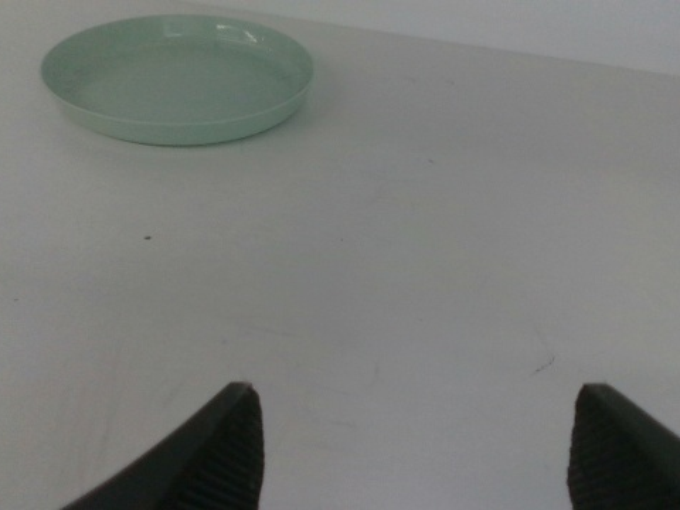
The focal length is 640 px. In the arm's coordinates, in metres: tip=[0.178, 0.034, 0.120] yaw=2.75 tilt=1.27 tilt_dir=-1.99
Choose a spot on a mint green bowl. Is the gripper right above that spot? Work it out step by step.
Mint green bowl: pixel (177, 78)
Spot straight below the gripper: below the image
Offset right in the image: about -0.157 m
Offset up in the image: about 0.384 m
Image right, in the arm's axes = (cos(yaw), sin(yaw)) = (cos(2.75), sin(2.75)) = (-0.924, 0.382)
Image up, in the arm's axes = (-sin(yaw), cos(yaw)) = (-0.382, -0.924)
Move = offset right * image right + offset up * image up = -0.157 * (-0.924, 0.382) + 0.384 * (-0.382, -0.924) = (-0.002, -0.415) m
Target = tip + move = (0.178, 0.034) + (-0.002, -0.415) = (0.176, -0.381) m
Distance to move = sqrt((-0.002)^2 + (-0.415)^2) = 0.415 m
Lined up (within 0.02 m)? 0.415 >= 0.02, so no
